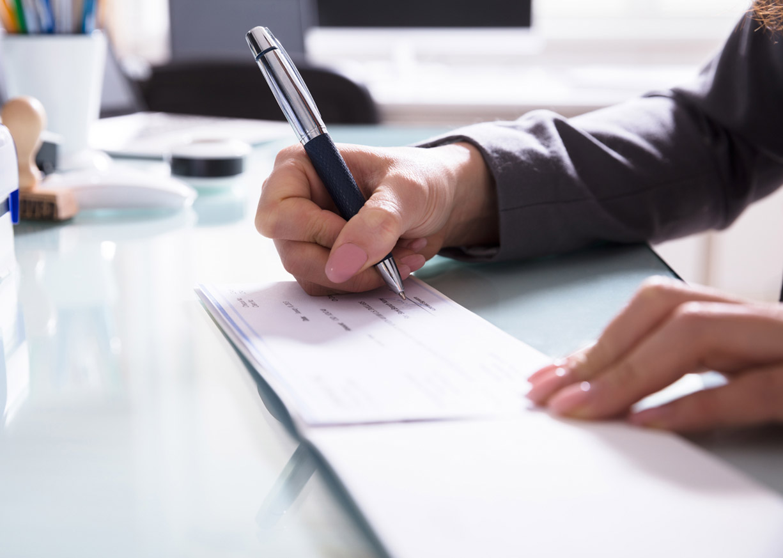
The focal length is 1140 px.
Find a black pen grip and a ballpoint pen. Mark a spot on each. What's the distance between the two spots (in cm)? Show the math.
Black pen grip: pixel (335, 175), depth ≈ 57.5 cm
Ballpoint pen: pixel (313, 135), depth ≈ 58.4 cm
Difference in the image plane ≈ 2.5 cm
Depth difference = 58.4 - 57.5 = 0.9 cm
Straight-line distance = √(difference in the image plane² + depth difference²) = √(2.5² + 0.9²) = 2.7 cm
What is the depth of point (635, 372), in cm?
43.8
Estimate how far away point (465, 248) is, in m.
0.644
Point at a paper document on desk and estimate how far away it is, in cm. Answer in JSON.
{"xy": [374, 353], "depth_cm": 50.0}
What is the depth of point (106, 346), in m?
0.527
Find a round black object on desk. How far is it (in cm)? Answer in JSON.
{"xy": [209, 160], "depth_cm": 84.0}
